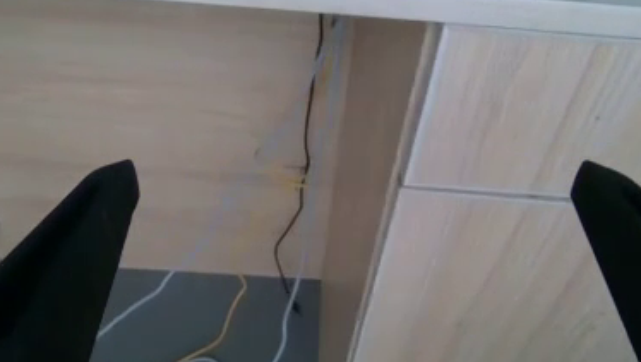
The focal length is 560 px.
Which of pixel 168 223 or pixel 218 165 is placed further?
pixel 168 223

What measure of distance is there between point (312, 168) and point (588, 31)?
2.554 ft

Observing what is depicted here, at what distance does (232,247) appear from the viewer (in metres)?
1.266

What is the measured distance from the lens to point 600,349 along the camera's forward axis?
552 millimetres

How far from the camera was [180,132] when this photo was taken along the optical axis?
3.408ft

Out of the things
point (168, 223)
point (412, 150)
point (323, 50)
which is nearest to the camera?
point (412, 150)

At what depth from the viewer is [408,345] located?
55.4 centimetres

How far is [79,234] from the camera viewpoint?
10.1cm

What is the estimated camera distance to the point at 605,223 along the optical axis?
11.9cm

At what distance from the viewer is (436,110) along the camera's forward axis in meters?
0.349

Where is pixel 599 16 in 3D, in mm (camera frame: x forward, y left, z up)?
(306, -148, 86)

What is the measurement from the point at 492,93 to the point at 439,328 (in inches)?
10.61

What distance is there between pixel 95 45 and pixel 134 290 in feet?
1.927

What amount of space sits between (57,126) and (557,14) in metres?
0.948

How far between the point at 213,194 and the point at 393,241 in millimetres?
756

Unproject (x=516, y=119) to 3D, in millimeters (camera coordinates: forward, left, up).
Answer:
(353, -121, 37)

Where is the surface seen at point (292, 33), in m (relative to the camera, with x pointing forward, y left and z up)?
(0.882, 0.041, 0.222)

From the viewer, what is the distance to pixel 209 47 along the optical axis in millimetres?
909

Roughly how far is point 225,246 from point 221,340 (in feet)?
0.663

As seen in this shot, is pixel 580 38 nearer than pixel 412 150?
Yes

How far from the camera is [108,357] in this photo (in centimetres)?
117.7

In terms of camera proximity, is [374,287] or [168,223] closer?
[374,287]

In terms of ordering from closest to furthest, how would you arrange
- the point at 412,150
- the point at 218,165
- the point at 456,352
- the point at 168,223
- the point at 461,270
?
the point at 412,150 < the point at 461,270 < the point at 456,352 < the point at 218,165 < the point at 168,223
